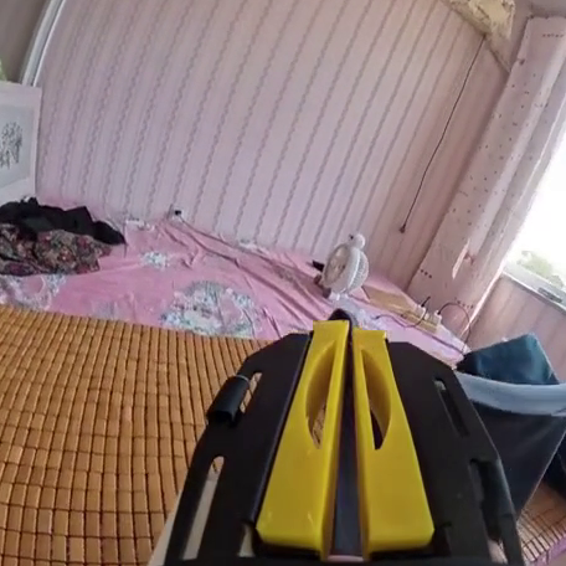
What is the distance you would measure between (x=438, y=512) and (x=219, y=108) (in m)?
2.240

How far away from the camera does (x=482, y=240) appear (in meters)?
2.246

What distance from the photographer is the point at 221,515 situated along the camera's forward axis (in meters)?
0.061

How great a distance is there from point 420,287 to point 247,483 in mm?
2824

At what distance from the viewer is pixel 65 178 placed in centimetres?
190.5

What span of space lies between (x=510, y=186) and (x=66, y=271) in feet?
8.317

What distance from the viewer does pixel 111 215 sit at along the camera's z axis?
189.2cm

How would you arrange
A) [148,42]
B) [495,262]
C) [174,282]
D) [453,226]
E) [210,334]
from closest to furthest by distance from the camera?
[210,334], [174,282], [148,42], [495,262], [453,226]

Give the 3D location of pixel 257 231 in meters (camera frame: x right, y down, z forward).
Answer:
(-0.175, -0.342, 2.348)

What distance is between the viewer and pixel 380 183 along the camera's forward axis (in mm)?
2397

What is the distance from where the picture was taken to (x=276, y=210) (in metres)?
2.322

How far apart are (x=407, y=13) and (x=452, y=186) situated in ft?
4.507

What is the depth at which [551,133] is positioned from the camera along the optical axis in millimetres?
1852

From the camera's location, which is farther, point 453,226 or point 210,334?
point 453,226

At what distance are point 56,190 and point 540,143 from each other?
124.86 inches

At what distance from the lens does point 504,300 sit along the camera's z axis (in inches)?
80.29

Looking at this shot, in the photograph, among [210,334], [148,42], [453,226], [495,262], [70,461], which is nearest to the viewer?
[70,461]

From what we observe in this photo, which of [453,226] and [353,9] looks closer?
[353,9]

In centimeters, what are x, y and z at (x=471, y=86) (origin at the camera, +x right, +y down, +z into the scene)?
(135.2, -156.8, 220.3)

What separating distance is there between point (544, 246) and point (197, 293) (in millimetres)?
2289

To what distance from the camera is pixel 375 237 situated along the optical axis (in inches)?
101.31

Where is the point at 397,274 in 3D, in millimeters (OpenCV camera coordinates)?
(927, -75, 2741)

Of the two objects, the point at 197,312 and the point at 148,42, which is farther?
the point at 148,42
